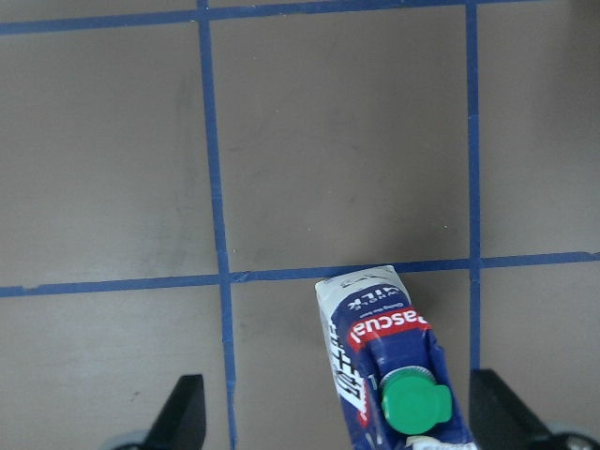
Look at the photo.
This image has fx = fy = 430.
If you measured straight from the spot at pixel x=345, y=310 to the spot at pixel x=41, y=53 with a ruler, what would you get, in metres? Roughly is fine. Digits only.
0.35
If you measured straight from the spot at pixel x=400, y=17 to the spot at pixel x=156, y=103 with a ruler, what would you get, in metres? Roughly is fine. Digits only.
0.23
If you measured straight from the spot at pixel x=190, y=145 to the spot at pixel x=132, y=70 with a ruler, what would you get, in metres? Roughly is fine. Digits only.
0.08
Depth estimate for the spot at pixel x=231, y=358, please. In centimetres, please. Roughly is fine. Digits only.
42
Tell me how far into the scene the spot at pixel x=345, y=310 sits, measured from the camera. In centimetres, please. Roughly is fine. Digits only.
29
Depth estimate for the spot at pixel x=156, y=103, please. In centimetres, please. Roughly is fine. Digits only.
39
